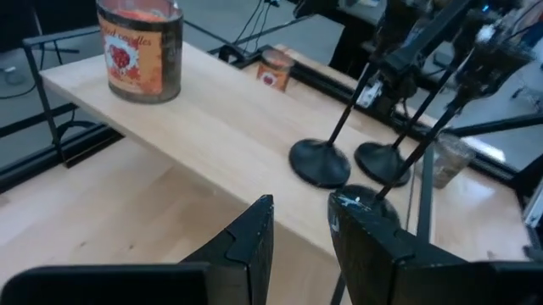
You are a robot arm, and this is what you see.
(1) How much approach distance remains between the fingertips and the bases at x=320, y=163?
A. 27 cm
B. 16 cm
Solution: B.
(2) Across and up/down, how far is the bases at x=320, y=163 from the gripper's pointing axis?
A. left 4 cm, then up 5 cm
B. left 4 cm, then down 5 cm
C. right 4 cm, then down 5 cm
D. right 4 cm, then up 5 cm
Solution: C.
